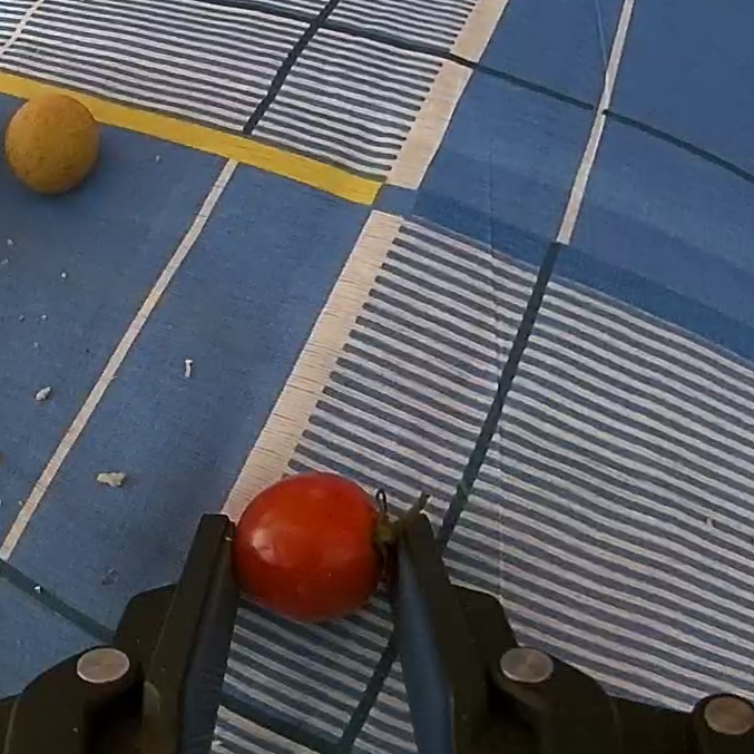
Q1. Placing cropped thumbnails of the red fruit seen at (x=304, y=537) and the tan ball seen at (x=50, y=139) side by side in their original left-to-right order, which would be at the right end, the tan ball or the red fruit seen at (x=304, y=537)?
A1. the red fruit

Q2. Which word wrongly describes where the tan ball is relative to the red fruit seen at (x=304, y=537), left or right?
A2. right

Q3. With a dark bar growing down from the image's top, would the tan ball stay uncovered longer than the red fruit seen at (x=304, y=537)?
A3. no

